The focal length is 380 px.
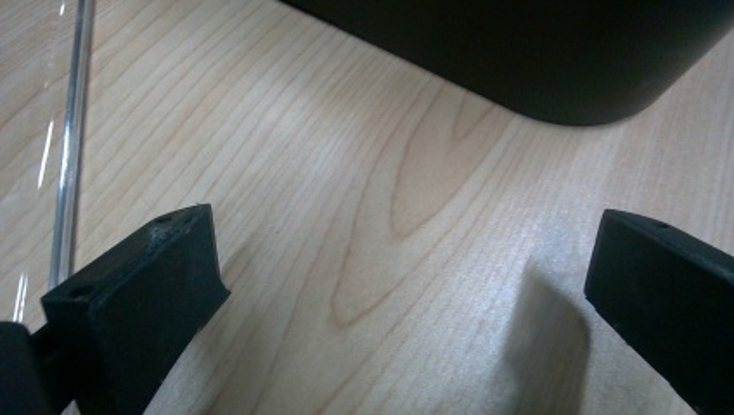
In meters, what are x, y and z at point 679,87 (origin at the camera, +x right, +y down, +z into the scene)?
(0.112, -0.043, 0.134)

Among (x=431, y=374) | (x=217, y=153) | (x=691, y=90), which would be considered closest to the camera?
(x=431, y=374)

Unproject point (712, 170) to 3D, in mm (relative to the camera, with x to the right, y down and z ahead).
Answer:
(110, -12, 119)

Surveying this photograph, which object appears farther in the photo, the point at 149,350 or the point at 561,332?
the point at 561,332

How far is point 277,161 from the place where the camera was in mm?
112

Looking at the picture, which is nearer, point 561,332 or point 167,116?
point 561,332

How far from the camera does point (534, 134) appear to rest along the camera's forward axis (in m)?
0.122

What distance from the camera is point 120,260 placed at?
62mm

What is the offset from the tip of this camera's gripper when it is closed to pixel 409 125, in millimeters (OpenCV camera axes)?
(4, -34, 7)

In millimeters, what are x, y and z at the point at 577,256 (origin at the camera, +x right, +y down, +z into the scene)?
(58, 14, 104)

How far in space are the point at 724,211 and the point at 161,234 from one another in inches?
6.01

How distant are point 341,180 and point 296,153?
0.055ft

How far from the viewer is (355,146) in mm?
116

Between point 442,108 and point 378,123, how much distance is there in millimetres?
23

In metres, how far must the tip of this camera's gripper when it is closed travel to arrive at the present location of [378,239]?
0.012

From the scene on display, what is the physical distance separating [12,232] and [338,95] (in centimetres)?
9.8

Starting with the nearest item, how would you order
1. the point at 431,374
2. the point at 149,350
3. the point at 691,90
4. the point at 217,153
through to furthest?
1. the point at 149,350
2. the point at 431,374
3. the point at 217,153
4. the point at 691,90

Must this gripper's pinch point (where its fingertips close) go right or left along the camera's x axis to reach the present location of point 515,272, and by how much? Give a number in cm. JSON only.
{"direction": "right", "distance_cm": 3.0}

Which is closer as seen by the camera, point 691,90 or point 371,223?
point 371,223

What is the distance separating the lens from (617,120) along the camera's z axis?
0.123m

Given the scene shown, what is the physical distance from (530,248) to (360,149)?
57mm

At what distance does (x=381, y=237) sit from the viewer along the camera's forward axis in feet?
0.340

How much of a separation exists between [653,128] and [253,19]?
14.5 centimetres

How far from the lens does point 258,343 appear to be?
90 mm

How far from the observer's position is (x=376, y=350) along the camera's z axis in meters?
0.091

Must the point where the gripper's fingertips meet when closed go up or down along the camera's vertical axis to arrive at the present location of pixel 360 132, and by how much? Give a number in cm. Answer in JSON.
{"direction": "up", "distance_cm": 3.1}

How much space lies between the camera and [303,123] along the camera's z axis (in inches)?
4.68
